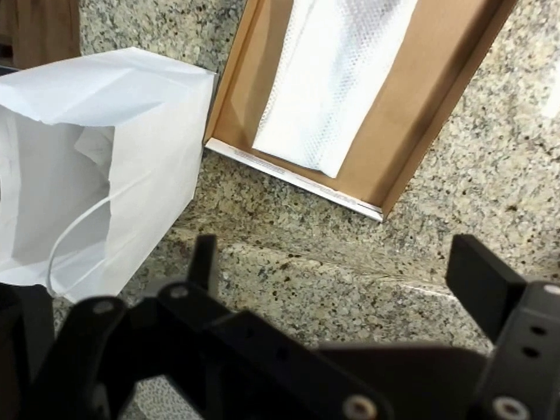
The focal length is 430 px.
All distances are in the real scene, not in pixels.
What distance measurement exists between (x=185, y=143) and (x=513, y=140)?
1.629ft

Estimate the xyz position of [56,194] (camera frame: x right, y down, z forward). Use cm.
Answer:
(-28.2, -2.0, 52.6)

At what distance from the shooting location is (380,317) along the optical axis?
0.684m

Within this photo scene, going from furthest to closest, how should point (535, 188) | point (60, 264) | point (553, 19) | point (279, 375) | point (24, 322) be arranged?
point (24, 322) → point (535, 188) → point (553, 19) → point (60, 264) → point (279, 375)

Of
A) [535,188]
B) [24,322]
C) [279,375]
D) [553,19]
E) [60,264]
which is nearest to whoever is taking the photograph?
[279,375]

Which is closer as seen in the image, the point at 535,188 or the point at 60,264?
the point at 60,264

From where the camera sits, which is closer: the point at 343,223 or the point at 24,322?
the point at 343,223

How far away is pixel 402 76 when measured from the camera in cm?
65.2

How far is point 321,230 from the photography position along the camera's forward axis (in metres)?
0.763

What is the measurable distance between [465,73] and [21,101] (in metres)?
0.573

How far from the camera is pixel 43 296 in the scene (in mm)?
1629

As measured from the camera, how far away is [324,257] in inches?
27.73

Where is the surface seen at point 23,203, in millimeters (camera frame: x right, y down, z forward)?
(-282, -7, 456)

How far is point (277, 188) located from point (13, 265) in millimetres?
416

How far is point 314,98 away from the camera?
25.71 inches

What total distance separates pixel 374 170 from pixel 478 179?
0.163 meters

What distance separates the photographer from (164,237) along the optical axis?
68.1cm

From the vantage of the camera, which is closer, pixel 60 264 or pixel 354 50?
pixel 60 264

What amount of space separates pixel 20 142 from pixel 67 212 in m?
0.159

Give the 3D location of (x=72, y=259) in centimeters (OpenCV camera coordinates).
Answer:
(-24.0, 5.7, 48.1)

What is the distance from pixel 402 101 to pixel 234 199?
1.046 feet

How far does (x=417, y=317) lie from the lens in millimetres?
676

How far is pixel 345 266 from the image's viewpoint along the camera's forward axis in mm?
694
